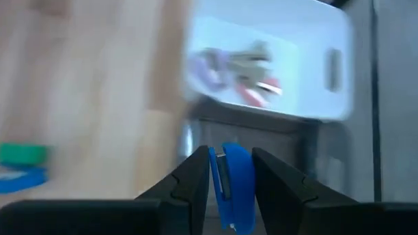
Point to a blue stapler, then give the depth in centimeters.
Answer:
(235, 185), 9.3 centimeters

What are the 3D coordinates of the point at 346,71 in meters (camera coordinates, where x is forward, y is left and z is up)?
(0.268, -0.167, 0.056)

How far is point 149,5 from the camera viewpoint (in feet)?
0.909

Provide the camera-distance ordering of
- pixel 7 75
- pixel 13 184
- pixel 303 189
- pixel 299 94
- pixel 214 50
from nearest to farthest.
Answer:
pixel 303 189 < pixel 13 184 < pixel 7 75 < pixel 214 50 < pixel 299 94

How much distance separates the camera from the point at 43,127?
22.5 cm

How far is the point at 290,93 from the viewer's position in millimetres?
325

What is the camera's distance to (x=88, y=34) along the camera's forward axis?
0.818ft

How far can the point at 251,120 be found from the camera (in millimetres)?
271

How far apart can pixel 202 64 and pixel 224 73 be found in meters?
0.030

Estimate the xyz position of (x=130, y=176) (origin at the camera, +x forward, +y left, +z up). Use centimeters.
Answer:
(24.6, 8.7, -6.5)

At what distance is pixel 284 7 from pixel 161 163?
235mm

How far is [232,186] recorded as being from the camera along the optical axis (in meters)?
0.093

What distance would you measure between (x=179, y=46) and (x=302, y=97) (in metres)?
0.186

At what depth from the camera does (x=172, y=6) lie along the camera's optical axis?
0.287 meters

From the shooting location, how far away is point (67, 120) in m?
0.233

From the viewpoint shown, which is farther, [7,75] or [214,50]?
[214,50]

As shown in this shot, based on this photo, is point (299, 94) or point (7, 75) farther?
point (299, 94)

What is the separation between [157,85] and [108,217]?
24.3cm
